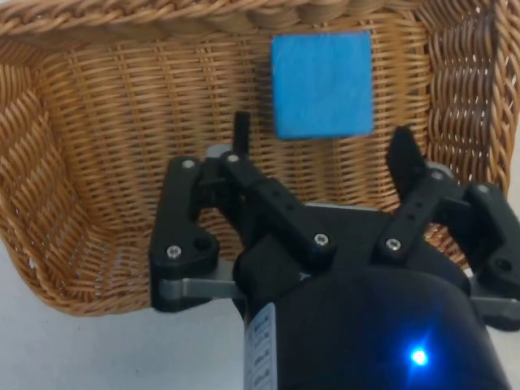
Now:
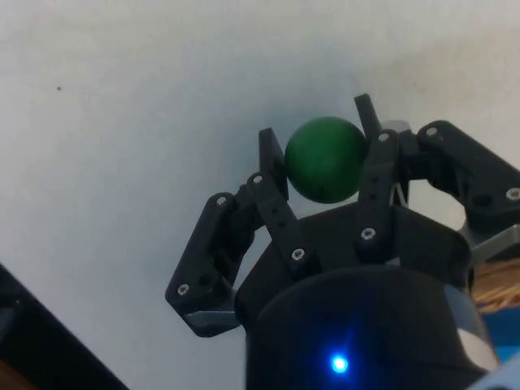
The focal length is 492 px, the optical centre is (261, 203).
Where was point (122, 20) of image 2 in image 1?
out of view
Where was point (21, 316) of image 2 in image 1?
out of view
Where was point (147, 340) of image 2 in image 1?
out of view
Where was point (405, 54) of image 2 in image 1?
out of view
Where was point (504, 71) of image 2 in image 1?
out of view
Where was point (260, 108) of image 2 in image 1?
out of view
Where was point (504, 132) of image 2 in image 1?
out of view
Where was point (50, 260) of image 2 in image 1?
out of view
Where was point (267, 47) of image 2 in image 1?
out of view
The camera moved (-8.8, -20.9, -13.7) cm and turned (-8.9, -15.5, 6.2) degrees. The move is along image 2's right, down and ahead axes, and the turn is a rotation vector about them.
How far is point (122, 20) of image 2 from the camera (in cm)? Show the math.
Match in image 1: out of view, so can't triangulate
Estimated depth ≈ 29.6 cm
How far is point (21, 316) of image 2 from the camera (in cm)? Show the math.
Match in image 1: out of view, so can't triangulate
Estimated depth ≈ 60.2 cm
